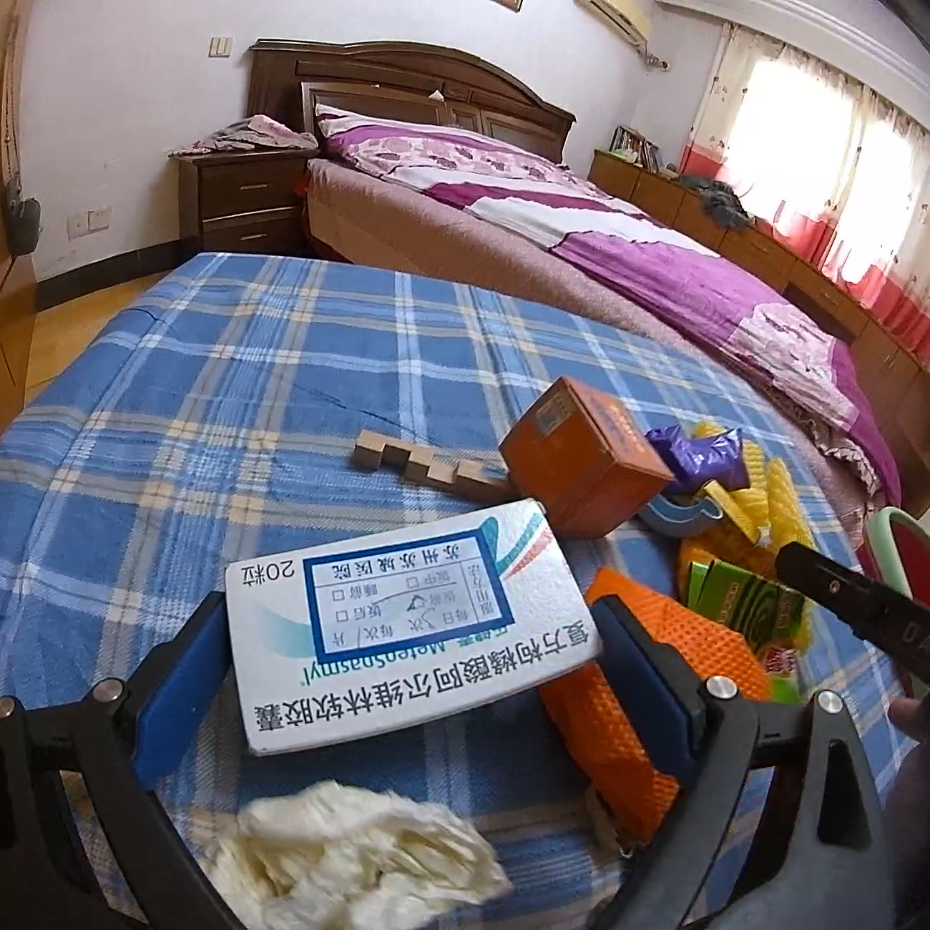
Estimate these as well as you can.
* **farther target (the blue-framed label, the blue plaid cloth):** the blue plaid cloth
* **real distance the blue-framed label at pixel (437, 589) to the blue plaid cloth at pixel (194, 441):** 130 mm
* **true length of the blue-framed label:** 47 mm
